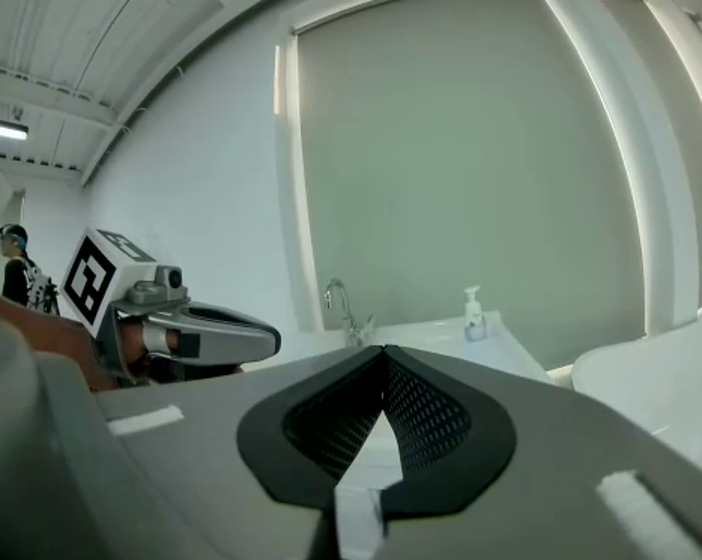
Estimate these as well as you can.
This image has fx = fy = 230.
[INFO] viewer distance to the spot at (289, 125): 98.6cm
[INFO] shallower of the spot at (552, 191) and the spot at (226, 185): The spot at (552, 191)
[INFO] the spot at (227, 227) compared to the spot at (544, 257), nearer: The spot at (544, 257)
